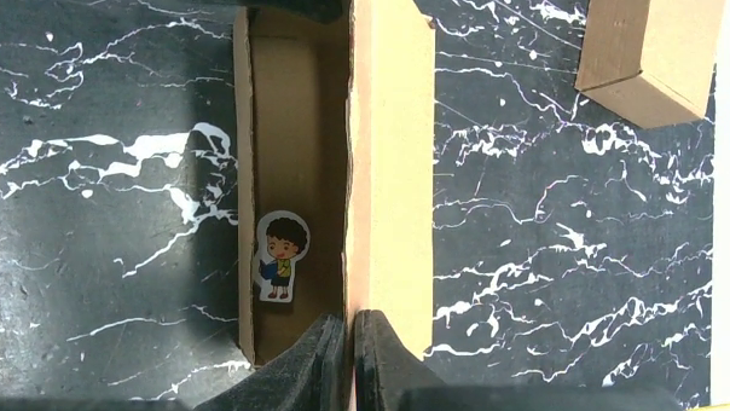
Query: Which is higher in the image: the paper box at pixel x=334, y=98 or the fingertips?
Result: The paper box at pixel x=334, y=98.
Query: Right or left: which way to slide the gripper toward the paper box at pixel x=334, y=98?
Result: Left.
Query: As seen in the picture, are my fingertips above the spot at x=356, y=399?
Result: Yes.
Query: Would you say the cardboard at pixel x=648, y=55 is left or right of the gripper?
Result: Right.
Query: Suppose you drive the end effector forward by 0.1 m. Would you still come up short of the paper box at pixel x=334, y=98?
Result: Yes.
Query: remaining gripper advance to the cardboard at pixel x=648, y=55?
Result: ~249 mm.
